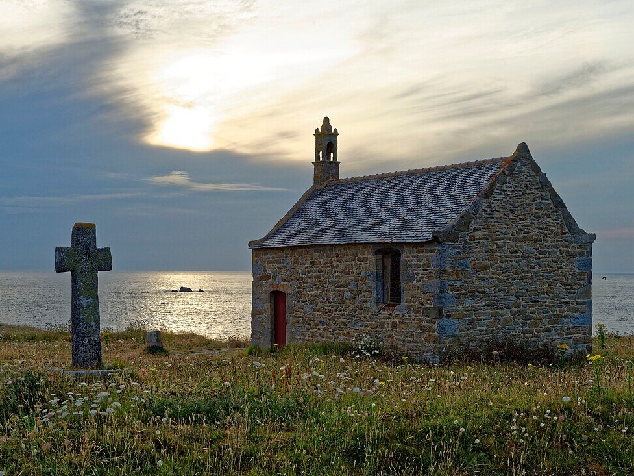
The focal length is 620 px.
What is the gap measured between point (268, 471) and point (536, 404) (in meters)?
3.90

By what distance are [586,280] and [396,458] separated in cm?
1405

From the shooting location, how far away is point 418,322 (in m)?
16.7

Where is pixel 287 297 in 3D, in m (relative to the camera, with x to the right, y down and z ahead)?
(-0.99, 1.96, 20.45)

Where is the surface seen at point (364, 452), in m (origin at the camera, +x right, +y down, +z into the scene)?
(0.52, 2.36, 6.77)

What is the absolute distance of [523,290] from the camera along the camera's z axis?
17675 mm

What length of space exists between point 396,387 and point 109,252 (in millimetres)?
6545

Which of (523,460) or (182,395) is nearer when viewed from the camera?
(523,460)

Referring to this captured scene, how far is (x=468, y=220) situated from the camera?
16.8m

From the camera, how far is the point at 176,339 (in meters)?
25.8

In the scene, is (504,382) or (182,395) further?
(504,382)

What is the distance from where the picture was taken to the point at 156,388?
8.71 m

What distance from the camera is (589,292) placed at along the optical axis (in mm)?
18629

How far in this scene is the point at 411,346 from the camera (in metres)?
16.7

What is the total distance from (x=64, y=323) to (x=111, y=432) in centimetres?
4520

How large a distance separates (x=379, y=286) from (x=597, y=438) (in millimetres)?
10641

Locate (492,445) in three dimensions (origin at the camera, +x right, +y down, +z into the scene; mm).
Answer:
(2024, 2392, 7122)

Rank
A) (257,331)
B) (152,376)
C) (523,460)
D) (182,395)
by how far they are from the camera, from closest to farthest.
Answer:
(523,460) → (182,395) → (152,376) → (257,331)

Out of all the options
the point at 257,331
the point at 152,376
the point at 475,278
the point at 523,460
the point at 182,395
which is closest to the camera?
the point at 523,460

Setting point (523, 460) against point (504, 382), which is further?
point (504, 382)

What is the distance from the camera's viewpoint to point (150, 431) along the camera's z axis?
22.5 ft

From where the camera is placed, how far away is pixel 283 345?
2066 centimetres

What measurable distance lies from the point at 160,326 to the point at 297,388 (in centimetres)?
4175
